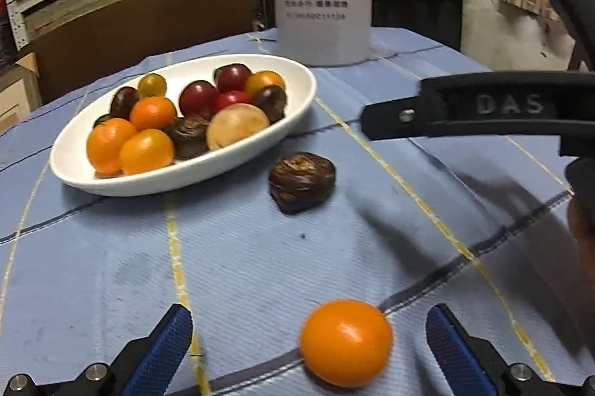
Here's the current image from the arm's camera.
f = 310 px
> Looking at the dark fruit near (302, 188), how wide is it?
About 4.4cm across.
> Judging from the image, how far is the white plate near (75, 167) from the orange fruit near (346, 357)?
26.3cm
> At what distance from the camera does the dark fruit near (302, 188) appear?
Estimated at 18.2cm.
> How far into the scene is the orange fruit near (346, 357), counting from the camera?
It's 10.5cm away.
